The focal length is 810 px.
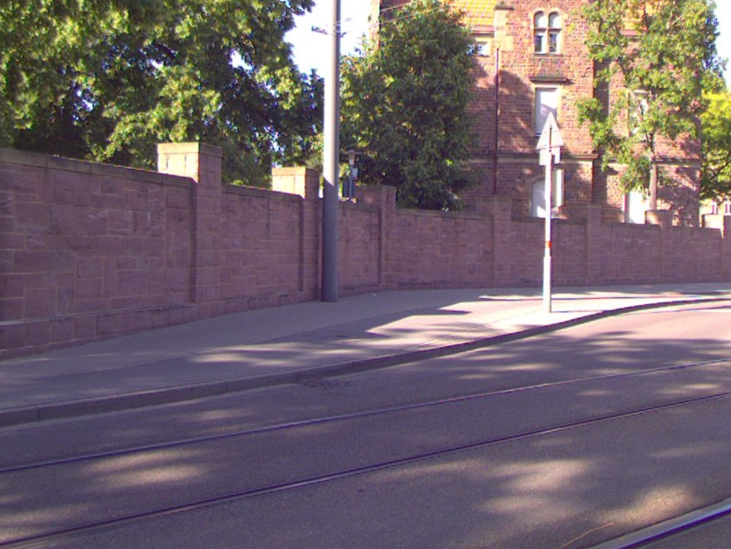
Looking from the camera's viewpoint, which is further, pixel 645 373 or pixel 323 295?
pixel 323 295

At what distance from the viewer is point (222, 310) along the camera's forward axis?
13.5 metres

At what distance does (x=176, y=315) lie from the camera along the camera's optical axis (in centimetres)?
1234

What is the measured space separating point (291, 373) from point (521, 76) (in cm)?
3710

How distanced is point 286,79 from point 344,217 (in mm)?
14367

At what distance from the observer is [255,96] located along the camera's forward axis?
33.4m

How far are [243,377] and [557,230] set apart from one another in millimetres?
19818

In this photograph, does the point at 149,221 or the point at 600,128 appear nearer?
the point at 149,221

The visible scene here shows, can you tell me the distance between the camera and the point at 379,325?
1261cm

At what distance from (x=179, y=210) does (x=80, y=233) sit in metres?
2.37

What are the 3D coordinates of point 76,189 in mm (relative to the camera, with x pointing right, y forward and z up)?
(-3709, 10291, 1046)

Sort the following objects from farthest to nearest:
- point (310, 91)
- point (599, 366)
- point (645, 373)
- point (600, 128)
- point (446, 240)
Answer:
1. point (600, 128)
2. point (310, 91)
3. point (446, 240)
4. point (599, 366)
5. point (645, 373)

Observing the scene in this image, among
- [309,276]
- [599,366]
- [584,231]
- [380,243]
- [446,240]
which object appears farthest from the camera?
[584,231]

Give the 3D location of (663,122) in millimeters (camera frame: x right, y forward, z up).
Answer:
(13778, 37969, 6766)

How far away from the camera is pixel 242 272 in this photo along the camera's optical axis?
1450 centimetres

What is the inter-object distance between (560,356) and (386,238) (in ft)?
36.1

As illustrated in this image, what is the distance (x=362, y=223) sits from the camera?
20294 mm

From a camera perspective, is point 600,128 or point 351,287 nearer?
point 351,287

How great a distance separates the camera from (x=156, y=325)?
11581 mm

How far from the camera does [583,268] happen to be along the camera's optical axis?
2774 centimetres

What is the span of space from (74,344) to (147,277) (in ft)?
7.02

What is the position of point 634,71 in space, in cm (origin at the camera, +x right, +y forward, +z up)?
(1301, 3948, 943)

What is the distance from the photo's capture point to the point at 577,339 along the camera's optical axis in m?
12.7
